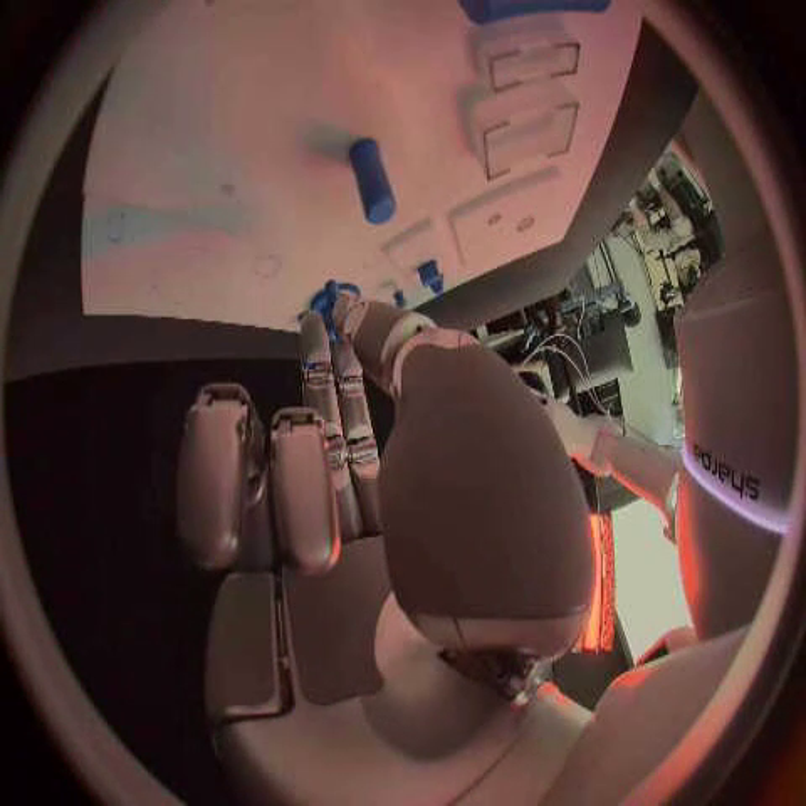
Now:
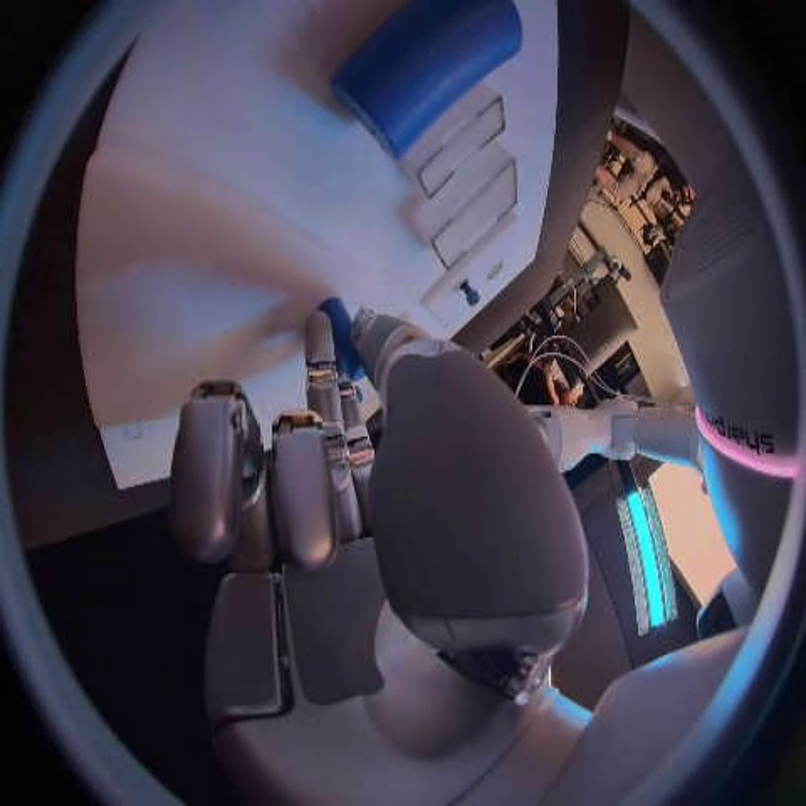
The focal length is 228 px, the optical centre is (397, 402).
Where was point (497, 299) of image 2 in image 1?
[519, 263]
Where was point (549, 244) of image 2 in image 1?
[577, 236]
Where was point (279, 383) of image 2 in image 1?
[284, 235]
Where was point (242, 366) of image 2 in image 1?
[253, 190]
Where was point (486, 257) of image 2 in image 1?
[522, 201]
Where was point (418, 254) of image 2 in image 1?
[461, 158]
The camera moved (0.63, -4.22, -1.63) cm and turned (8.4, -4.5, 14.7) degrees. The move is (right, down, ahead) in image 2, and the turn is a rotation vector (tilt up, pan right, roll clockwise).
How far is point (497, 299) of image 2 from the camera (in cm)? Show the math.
Match in image 1: (519, 263)
Lens distortion: too large to triangulate
Depth ≈ 35.2 cm
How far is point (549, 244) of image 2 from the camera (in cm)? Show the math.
Match in image 1: (577, 236)
Lens distortion: too large to triangulate
Depth ≈ 28.4 cm
